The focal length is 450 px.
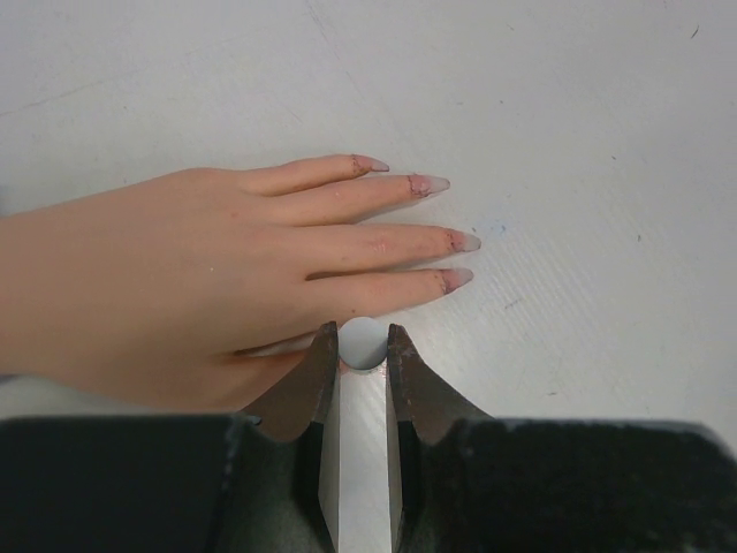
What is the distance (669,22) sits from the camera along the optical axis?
28.2cm

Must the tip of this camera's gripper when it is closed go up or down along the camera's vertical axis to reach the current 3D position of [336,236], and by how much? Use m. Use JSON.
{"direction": "up", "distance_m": 0.034}

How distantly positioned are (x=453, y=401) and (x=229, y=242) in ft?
0.32

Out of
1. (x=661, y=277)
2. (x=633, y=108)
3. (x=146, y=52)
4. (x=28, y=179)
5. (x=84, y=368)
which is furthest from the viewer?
(x=633, y=108)

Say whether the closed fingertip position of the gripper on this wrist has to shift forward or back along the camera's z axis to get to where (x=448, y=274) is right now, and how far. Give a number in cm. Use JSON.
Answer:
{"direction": "forward", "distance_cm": 4.5}

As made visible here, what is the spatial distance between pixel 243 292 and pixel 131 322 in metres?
0.04

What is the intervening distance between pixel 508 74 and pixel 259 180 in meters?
0.16

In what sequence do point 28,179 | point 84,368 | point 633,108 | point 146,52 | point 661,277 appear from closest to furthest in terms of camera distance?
point 84,368, point 28,179, point 146,52, point 661,277, point 633,108

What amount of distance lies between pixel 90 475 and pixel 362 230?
14.7 cm

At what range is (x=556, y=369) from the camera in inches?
8.01

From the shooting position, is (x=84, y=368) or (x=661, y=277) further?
(x=661, y=277)

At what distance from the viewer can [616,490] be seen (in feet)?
0.10

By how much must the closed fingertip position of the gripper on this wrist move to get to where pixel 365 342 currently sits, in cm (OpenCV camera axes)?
(0.0, 0.0, -2.1)

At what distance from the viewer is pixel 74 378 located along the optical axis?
13.8cm

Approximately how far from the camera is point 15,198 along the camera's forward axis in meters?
0.17

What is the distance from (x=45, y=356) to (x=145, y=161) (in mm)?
91

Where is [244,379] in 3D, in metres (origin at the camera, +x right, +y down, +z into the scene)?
(-0.044, 0.034, 0.158)

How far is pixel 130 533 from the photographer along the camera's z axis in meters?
0.03

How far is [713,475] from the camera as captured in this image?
32 millimetres

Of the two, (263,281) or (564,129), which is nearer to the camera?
(263,281)

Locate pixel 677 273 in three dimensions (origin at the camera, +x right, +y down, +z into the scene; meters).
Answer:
(0.159, -0.005, 0.232)

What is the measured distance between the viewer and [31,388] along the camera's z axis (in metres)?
0.16

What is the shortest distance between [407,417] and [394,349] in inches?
1.68

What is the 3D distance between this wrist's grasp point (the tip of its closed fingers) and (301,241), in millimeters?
42

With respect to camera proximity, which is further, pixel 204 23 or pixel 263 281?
pixel 204 23

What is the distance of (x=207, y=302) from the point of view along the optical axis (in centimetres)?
14.5

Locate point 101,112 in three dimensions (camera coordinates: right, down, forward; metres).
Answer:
(-0.114, -0.072, 0.189)
